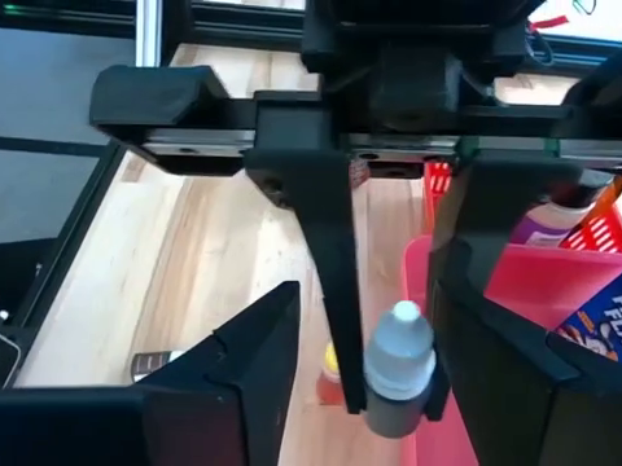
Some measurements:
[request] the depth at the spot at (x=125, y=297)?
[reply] 32.0 cm
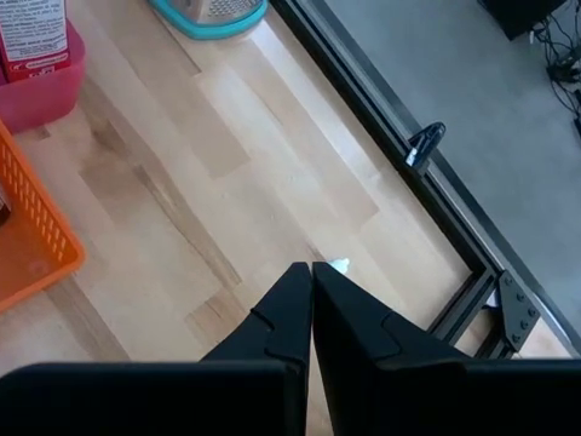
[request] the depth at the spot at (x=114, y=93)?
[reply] 32.8 cm
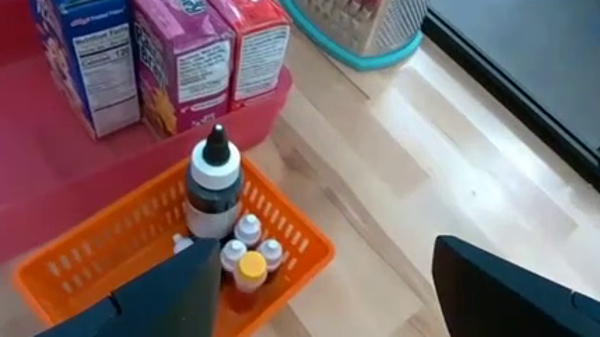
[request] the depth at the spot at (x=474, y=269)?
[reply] 8.7 cm
